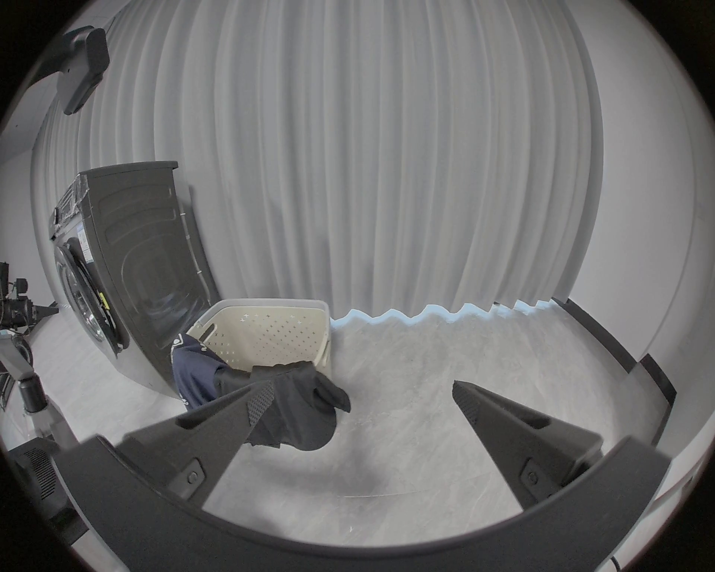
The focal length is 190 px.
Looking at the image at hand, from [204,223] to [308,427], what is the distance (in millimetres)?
922

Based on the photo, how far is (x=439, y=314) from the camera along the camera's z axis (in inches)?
41.60

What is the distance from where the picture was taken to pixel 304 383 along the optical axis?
322 mm

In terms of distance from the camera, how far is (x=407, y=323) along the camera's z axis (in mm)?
995

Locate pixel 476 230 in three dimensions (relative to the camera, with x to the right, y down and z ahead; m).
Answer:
(0.530, -0.248, 0.773)

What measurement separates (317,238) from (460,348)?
820 mm

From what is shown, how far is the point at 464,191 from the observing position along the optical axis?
2.364ft

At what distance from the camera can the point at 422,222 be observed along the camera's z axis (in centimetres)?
77.7

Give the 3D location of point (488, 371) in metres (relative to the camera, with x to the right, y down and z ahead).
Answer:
(0.548, 0.363, 0.685)

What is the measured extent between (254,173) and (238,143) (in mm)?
147

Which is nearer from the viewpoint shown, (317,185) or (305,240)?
(317,185)

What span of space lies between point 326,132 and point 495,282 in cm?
105.8

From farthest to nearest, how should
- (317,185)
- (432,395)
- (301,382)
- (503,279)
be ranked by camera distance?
(503,279) → (317,185) → (432,395) → (301,382)

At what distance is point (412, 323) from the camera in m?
0.989

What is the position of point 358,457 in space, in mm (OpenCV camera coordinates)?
(2, 498, 447)

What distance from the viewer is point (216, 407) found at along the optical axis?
6.0 centimetres

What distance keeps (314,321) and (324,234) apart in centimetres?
40.0

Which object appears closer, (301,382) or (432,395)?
(301,382)

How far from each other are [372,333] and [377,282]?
9.92 inches

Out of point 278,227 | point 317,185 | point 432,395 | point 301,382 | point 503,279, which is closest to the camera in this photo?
point 301,382

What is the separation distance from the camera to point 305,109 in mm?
573

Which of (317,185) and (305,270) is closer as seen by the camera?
(317,185)

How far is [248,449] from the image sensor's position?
439 millimetres
